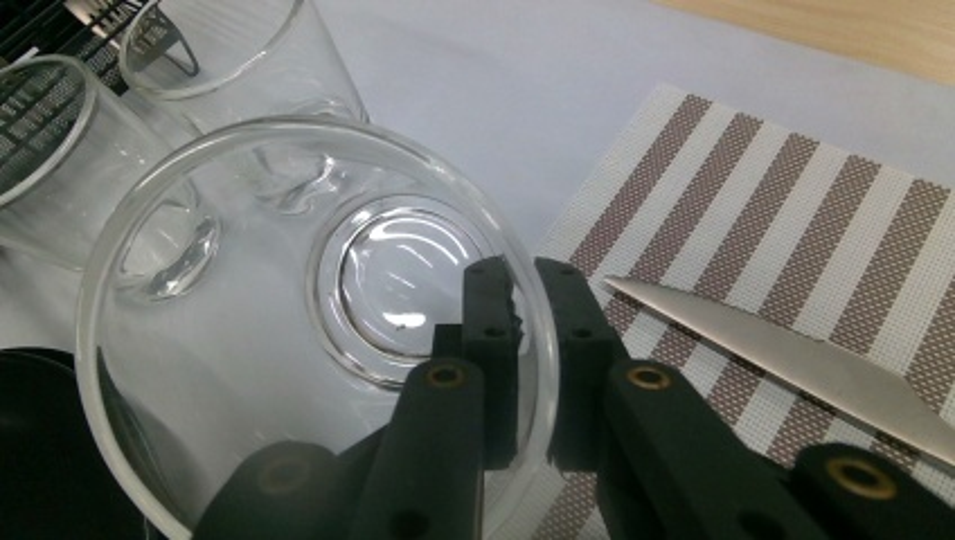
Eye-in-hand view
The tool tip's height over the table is 7.7 cm.
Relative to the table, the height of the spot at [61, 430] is 2.3 cm.
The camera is 18.1 cm above the table.
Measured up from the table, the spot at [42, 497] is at 1.9 cm.
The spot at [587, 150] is 0.0 cm above the table.
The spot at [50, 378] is 3.2 cm above the table.
